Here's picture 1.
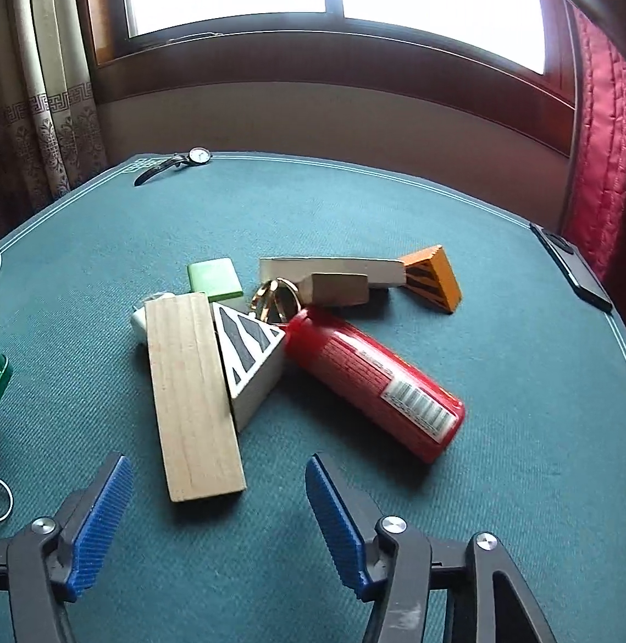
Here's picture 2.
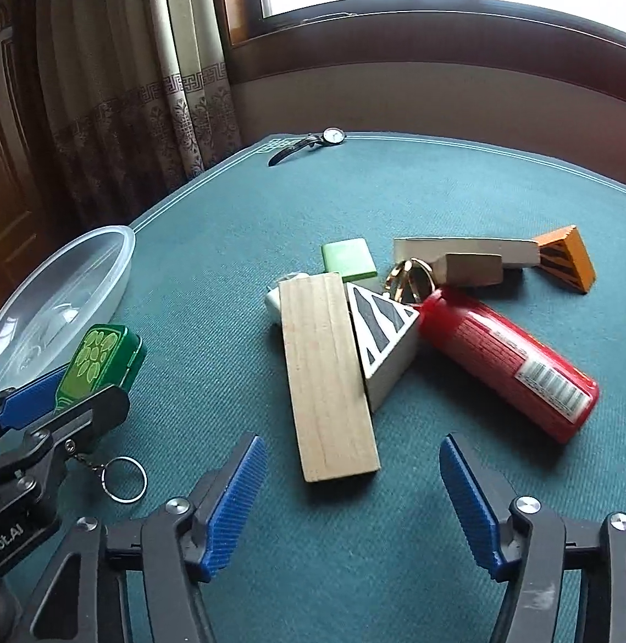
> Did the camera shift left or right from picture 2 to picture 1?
Right.
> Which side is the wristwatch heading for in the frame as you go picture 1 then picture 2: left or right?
Right.
